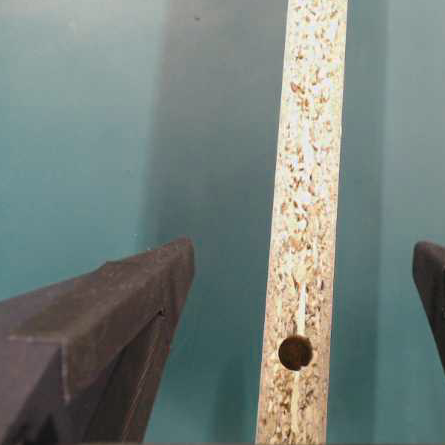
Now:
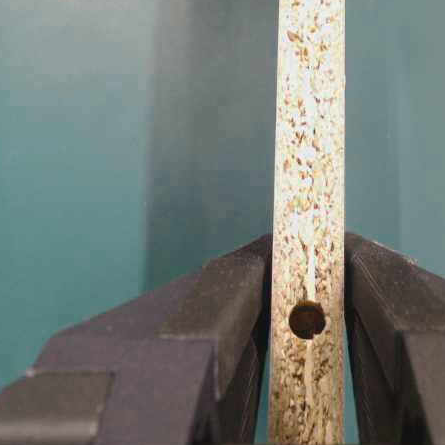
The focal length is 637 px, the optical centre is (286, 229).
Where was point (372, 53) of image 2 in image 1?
[362, 100]
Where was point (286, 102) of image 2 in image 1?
[286, 148]
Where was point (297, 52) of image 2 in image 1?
[298, 102]
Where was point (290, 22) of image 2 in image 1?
[293, 74]
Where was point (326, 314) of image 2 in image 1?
[314, 348]
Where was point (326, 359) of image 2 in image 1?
[311, 390]
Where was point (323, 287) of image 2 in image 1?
[312, 323]
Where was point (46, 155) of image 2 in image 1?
[46, 175]
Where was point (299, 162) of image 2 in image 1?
[295, 205]
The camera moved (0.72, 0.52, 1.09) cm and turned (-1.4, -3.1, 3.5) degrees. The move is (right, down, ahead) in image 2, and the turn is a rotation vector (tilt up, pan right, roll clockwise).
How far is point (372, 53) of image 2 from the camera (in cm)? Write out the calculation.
In image 1: (362, 100)
Lens distortion: small
Without the rotation = (362, 100) rotated by (1.4, 3.1, -3.5) degrees = (389, 77)
Parallax in y = 77 - 53 = 24 px
Pixels from centre = 77 - 229 = -152 px
Depth = (focal length * move down - pixels from centre * move ahead) / parallax = (637 * 0.52 - (-152) * 1.09) / 24 = (331.24 - (-165.68)) / 24 = 496.92 / 24 = 20.7 cm
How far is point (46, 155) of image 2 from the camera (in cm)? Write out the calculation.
In image 1: (46, 175)
Lens distortion: small
Without the rotation = (46, 175) rotated by (1.4, 3.1, -3.5) degrees = (81, 174)
Parallax in x = 81 - 46 = 35 px
Pixels from centre = 81 - 286 = -205 px
Depth = (focal length * move right - pixels from centre * move ahead) / parallax = (637 * 0.72 - (-205) * 1.09) / 35 = (458.64 - (-223.45)) / 35 = 682.09 / 35 = 19.5 cm
